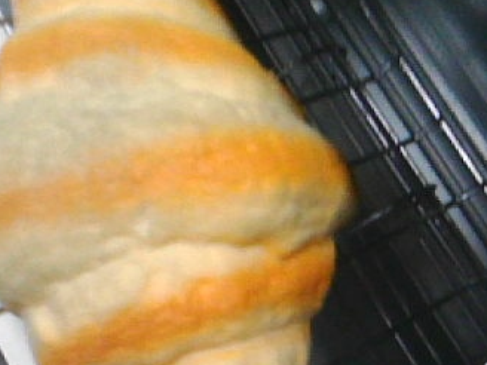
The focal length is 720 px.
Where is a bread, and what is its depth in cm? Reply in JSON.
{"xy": [152, 238], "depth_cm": 12.5}
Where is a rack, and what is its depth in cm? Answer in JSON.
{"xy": [425, 252], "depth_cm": 27.2}
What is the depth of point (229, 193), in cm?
12.8
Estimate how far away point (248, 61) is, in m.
0.15
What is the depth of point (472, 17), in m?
0.27
